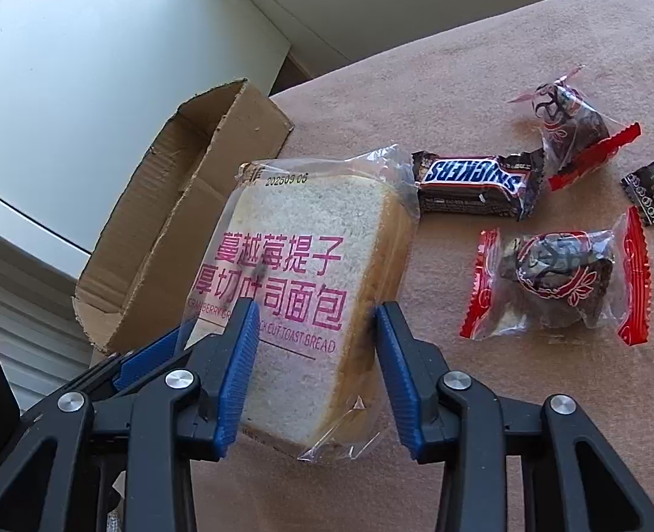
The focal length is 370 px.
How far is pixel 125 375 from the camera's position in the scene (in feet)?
0.482

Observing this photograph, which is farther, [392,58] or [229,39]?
[229,39]

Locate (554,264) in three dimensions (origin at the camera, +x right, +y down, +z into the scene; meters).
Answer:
(0.087, 0.002, 0.122)

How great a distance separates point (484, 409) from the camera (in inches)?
2.74

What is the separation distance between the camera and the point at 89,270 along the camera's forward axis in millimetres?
346

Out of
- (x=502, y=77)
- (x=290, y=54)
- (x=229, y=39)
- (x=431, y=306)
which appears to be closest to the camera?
(x=431, y=306)

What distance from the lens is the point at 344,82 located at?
0.993 feet

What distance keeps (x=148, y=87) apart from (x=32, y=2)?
0.821 feet

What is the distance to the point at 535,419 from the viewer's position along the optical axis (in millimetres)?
70

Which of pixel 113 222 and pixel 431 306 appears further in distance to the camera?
pixel 113 222

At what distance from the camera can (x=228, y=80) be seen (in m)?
0.604

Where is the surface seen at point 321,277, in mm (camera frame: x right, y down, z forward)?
(-2, 4, 116)

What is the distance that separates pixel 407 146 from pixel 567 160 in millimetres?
114

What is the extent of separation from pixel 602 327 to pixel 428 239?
105 mm

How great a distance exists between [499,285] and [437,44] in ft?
0.697

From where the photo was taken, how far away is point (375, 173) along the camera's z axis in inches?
4.75

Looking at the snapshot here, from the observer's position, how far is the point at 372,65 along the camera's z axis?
0.291 metres

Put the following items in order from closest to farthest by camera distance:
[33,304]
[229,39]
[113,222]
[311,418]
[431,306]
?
[311,418] < [431,306] < [113,222] < [33,304] < [229,39]

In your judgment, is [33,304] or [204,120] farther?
[33,304]

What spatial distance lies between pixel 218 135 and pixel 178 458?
24.9cm

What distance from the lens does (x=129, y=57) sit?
1.446ft

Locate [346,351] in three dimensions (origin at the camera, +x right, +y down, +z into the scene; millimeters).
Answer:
(6, 26, 108)
